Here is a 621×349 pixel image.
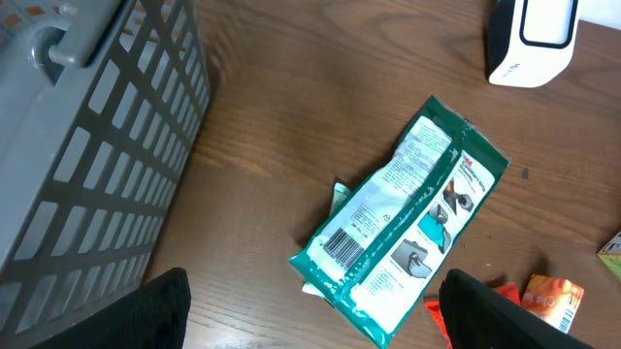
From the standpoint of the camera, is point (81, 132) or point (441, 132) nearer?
point (81, 132)

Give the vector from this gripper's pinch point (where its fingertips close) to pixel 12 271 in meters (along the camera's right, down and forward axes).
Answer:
(-0.121, 0.006, 0.031)

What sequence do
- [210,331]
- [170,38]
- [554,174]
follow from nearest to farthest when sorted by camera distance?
[170,38] < [210,331] < [554,174]

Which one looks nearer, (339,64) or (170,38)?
(170,38)

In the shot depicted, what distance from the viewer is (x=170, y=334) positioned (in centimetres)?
8.8

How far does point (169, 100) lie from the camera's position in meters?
0.238

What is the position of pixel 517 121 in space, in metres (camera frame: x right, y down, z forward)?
(0.292, -0.076, 0.446)

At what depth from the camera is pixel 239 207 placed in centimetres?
37.9

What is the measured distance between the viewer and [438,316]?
374mm

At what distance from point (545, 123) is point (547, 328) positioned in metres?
0.498

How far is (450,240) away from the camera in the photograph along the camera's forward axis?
367 mm

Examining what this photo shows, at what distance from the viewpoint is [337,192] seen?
0.392 metres

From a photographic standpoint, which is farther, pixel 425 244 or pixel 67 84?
pixel 425 244

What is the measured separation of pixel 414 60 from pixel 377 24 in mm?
74

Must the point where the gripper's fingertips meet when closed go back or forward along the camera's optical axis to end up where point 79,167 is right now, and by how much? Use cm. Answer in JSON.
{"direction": "forward", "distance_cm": 5.3}

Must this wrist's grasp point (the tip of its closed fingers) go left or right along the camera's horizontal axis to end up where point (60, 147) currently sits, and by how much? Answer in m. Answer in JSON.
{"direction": "left", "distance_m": 0.098}

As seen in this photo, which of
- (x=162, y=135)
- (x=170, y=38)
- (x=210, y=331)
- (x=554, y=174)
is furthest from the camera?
(x=554, y=174)

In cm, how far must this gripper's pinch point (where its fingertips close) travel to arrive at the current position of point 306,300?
29.4

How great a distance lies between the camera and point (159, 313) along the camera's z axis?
3.23 inches

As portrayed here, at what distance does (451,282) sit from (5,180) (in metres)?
0.158

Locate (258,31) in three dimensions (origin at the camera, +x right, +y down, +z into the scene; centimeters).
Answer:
(-7.4, -19.6, 42.8)

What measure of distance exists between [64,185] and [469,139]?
0.418 m

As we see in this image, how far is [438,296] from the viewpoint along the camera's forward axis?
1.262 feet

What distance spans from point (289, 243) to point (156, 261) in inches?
6.01

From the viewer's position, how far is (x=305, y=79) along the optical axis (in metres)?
0.422

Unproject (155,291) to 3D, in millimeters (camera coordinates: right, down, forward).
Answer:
(-41, 30, 81)

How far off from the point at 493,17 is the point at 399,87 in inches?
7.04
